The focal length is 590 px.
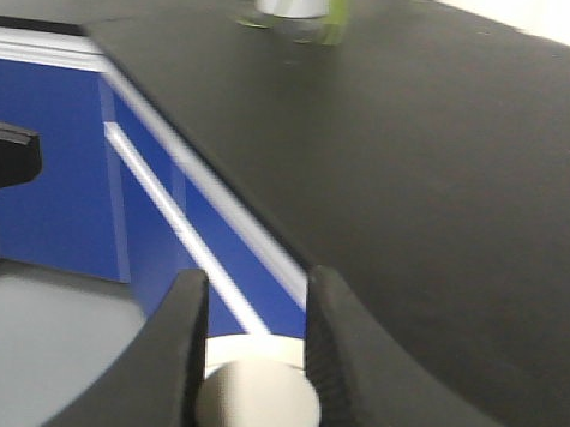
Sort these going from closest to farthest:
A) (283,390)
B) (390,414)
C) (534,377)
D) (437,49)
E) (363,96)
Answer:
(390,414)
(283,390)
(534,377)
(363,96)
(437,49)

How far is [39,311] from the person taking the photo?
1.514 metres

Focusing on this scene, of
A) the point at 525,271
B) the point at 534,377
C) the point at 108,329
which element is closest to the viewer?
the point at 534,377

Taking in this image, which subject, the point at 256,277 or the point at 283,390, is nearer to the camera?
the point at 283,390

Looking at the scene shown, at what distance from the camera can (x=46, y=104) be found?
1222 millimetres

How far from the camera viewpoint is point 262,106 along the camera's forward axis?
0.821 metres

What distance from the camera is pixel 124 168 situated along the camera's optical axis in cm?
123.1

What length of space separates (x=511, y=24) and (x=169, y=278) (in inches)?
32.29

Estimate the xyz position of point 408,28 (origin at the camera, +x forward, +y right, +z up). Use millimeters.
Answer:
(1120, 236, 354)

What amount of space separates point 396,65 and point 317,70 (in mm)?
135

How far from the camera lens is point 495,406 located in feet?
1.431

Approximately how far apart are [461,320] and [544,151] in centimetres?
34.0

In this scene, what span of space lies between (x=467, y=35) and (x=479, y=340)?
76.6 centimetres

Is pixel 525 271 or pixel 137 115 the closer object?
pixel 525 271

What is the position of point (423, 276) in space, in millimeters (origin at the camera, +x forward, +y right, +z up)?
(541, 123, -56)

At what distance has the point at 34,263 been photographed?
1533mm

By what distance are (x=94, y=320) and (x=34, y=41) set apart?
71.1 cm

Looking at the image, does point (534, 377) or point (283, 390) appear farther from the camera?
point (534, 377)

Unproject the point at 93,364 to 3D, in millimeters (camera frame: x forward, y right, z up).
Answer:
(1389, -447, -350)

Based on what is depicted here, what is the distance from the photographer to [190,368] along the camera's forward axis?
88mm

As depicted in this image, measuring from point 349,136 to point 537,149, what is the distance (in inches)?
8.96

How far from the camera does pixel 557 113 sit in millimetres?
834

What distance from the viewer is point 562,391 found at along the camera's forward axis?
449mm
